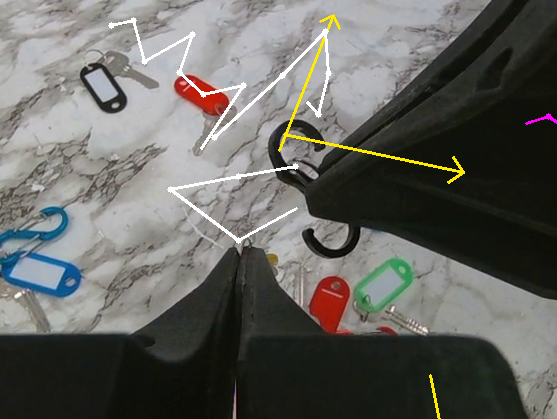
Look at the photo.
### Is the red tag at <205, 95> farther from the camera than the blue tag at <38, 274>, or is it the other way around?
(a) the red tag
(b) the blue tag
(a) the red tag

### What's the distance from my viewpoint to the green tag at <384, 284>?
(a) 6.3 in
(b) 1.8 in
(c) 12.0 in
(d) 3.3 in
(c) 12.0 in

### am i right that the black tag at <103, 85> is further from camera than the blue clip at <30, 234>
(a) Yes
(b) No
(a) Yes

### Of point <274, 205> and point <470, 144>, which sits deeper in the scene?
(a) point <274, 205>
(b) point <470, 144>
(a) point <274, 205>

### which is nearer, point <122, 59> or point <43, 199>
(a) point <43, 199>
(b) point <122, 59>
(a) point <43, 199>

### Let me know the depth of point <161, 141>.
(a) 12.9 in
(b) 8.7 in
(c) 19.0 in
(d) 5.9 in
(a) 12.9 in

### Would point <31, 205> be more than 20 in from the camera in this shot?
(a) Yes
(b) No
(b) No

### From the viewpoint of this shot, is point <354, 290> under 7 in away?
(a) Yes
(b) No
(b) No

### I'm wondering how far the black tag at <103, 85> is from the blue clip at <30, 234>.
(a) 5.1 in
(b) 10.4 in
(a) 5.1 in

